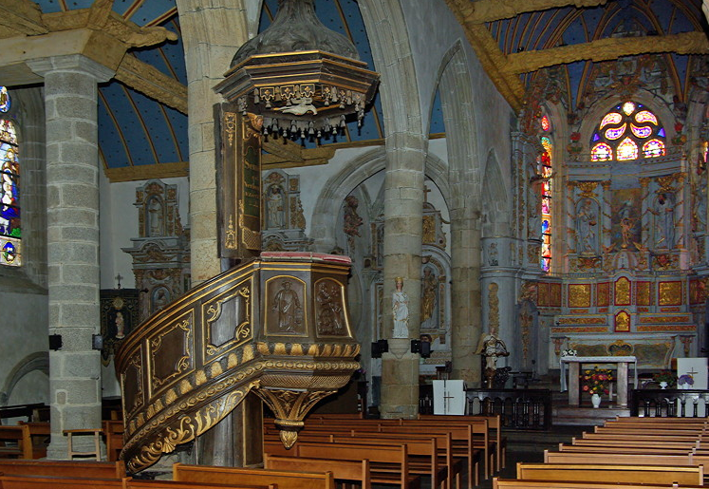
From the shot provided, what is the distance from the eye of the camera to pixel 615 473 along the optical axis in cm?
505

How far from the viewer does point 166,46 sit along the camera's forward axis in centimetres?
1541

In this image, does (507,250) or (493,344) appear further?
(507,250)

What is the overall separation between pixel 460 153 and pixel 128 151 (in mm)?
7309

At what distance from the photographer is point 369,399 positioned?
2008 cm

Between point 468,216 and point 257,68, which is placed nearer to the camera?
point 257,68

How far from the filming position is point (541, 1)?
16609 millimetres

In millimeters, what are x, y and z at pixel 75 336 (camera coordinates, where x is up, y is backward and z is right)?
(-1087, -10094, -3294)

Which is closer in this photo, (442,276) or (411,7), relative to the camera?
(411,7)

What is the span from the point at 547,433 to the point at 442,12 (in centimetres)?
748

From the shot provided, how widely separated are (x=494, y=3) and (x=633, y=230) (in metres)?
8.93

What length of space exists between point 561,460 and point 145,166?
1480 cm

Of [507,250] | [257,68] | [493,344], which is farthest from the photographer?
[507,250]

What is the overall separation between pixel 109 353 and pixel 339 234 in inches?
227

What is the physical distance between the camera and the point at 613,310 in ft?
73.4

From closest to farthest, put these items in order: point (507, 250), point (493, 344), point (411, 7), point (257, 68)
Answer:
point (257, 68) < point (411, 7) < point (493, 344) < point (507, 250)

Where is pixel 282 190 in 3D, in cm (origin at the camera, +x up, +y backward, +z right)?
(121, -1906, -161)

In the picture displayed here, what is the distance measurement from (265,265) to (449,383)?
311 inches

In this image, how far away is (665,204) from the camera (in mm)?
22359

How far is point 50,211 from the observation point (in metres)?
10.3

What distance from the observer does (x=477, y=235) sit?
57.6 feet

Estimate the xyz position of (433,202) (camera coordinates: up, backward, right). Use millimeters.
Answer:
(999, -20453, 1884)

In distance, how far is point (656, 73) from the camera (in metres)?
22.7
